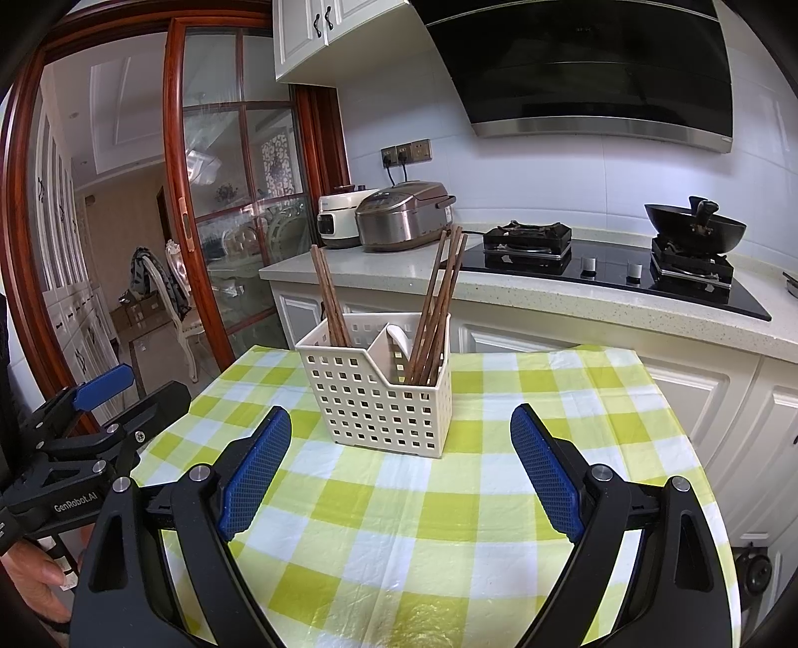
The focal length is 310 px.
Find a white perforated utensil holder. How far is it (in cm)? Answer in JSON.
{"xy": [364, 401], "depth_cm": 32.1}
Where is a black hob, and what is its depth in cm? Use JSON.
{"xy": [613, 259], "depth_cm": 60.6}
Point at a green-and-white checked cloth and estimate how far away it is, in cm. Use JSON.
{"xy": [361, 548], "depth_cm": 23.5}
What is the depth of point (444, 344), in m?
0.32
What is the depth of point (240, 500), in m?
0.07
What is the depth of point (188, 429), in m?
0.41
